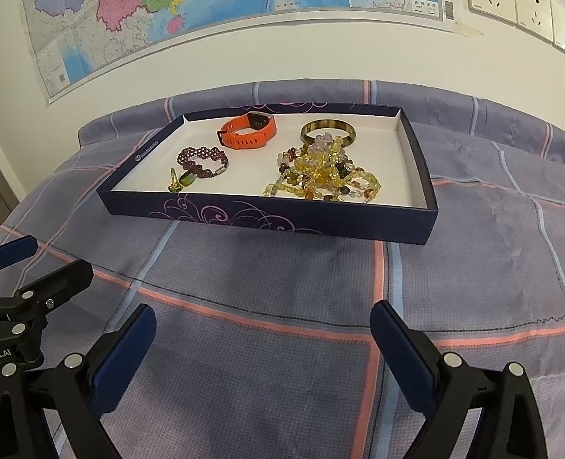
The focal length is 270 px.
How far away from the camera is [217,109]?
1.072ft

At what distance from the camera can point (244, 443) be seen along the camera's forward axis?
9.3 cm

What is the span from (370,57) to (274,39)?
0.142 meters

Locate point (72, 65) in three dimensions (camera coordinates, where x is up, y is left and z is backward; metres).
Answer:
(0.392, 0.480, -0.379)

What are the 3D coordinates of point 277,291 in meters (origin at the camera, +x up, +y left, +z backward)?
(-0.037, 0.003, -0.155)

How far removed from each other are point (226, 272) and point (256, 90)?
0.307 meters

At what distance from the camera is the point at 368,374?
4.41 inches

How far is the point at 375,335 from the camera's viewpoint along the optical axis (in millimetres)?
103

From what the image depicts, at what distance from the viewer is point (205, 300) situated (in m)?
0.155

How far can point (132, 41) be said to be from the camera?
0.338 metres

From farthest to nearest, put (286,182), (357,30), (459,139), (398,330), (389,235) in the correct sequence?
(357,30)
(459,139)
(286,182)
(389,235)
(398,330)

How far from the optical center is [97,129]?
46.5 centimetres

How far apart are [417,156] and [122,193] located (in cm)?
26.3

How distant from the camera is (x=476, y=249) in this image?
0.153 metres

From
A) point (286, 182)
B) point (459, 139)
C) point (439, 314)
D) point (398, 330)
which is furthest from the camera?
point (459, 139)

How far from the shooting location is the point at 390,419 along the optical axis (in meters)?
0.093

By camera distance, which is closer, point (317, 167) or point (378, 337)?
point (378, 337)

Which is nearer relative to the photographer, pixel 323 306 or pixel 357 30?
pixel 323 306

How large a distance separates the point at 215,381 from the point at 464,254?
6.94 inches

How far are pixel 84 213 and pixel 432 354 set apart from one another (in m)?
0.340

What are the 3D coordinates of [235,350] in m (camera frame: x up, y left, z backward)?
(-0.065, 0.025, -0.130)

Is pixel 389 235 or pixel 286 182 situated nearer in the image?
pixel 389 235

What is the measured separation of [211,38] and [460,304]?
1.494 feet
